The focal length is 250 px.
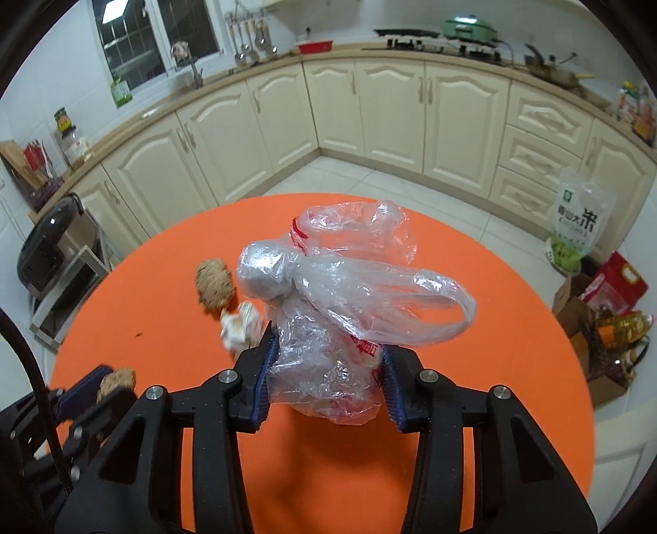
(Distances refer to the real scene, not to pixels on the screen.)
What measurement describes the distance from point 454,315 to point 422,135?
51.39 inches

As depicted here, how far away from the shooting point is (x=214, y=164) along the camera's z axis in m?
1.234

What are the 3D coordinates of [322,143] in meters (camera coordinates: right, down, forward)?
(-0.017, -0.875, 1.682)

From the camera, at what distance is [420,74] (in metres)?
0.898

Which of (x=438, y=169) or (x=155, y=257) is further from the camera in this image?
(x=438, y=169)

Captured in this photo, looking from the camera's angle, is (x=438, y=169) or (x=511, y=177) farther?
(x=438, y=169)

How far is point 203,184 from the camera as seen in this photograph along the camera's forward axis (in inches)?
48.79

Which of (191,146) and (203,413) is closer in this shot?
(203,413)

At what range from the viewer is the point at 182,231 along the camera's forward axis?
0.282m

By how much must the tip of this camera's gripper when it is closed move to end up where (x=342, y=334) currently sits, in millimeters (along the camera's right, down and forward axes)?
(6, -8, -30)

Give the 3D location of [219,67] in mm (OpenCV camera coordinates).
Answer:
(-779, -1444, 1317)

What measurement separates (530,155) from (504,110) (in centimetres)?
23.5

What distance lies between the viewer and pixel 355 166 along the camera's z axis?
1.625 m

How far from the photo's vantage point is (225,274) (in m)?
0.197

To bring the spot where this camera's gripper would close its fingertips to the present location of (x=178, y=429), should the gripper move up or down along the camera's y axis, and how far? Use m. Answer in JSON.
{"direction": "down", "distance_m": 0.022}

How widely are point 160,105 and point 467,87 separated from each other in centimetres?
178.0

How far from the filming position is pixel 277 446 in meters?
0.122

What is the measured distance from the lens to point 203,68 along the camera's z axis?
1246mm

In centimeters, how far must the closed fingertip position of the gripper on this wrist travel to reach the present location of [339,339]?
3.2

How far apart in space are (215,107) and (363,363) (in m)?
1.420

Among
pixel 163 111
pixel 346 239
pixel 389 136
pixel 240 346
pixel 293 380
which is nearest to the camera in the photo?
pixel 293 380

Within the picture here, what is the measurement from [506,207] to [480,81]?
66.0 cm

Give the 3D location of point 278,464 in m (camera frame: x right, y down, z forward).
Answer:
(-0.028, 0.118, 0.114)

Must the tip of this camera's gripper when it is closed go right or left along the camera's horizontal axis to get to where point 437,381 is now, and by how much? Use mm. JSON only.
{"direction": "right", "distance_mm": 38}

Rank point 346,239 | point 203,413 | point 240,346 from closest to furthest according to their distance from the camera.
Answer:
1. point 203,413
2. point 346,239
3. point 240,346

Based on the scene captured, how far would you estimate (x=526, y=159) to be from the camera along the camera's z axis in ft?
2.680

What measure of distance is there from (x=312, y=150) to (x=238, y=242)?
1.682 m
